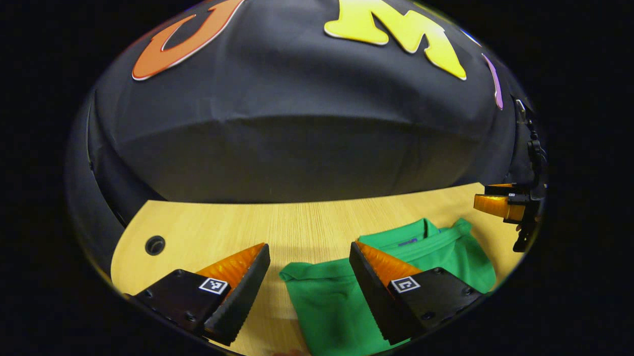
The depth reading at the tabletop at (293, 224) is 24.2 centimetres.
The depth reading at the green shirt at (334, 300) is 13.1 centimetres.
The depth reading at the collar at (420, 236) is 20.8 centimetres.
